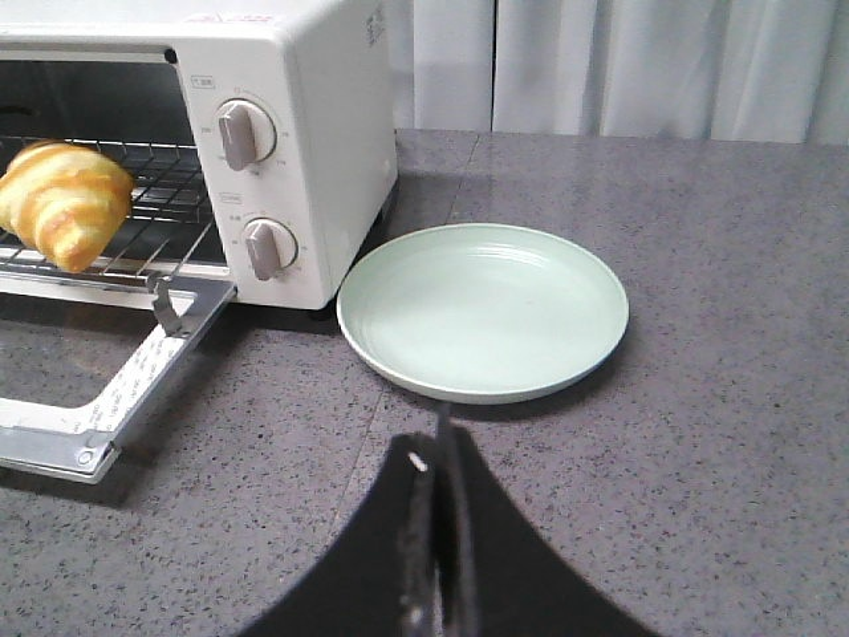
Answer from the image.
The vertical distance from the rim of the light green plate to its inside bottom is 0.9 inches.
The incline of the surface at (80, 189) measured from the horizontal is 35 degrees.
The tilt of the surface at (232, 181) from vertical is 0 degrees.
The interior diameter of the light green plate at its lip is 7.4 inches.
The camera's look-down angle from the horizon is 37 degrees.
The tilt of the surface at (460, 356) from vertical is 88 degrees.
